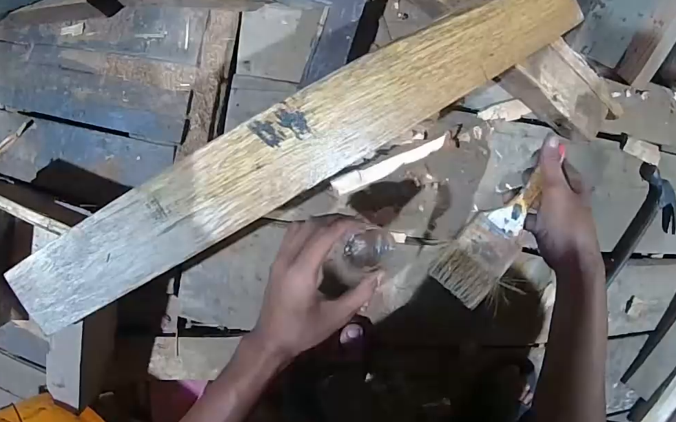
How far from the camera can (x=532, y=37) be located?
413 millimetres

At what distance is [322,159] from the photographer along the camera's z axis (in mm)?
396

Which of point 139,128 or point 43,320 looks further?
point 139,128

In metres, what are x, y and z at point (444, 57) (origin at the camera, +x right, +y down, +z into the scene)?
(0.108, -0.151, 0.396)

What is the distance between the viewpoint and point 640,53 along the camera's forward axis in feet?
1.454

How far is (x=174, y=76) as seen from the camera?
520 mm

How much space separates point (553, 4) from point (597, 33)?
0.297 ft

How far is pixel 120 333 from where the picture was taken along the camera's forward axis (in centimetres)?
54.7

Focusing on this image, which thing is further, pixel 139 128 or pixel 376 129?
pixel 139 128

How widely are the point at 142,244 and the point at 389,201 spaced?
31.6 cm

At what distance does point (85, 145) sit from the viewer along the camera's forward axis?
52.0cm

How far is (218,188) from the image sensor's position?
1.257 feet

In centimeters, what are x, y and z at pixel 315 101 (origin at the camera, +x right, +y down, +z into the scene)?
(-2.1, -10.2, 38.4)

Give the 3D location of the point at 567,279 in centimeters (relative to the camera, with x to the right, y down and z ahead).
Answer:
(22.7, 7.6, 37.6)

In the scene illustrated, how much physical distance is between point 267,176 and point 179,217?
93 mm

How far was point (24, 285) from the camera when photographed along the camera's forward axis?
14.07 inches

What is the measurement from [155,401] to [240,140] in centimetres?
48.2

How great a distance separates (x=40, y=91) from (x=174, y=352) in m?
0.435

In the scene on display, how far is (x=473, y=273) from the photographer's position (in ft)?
1.330

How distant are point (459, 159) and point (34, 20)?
68.8 cm
